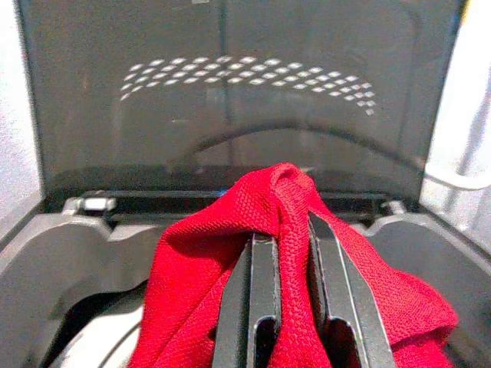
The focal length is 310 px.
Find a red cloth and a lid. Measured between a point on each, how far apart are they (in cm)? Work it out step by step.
Red cloth: pixel (270, 202), depth ≈ 9.3 cm
Lid: pixel (176, 93), depth ≈ 31.0 cm
Difference across the image ≈ 12.2 cm
Depth difference = 31.0 - 9.3 = 21.7 cm
Total distance = √(difference across the image² + depth difference²) = √(12.2² + 21.7²) = 24.9 cm
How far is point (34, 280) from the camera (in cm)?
28.1
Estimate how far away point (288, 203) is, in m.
0.09
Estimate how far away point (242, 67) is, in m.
0.30
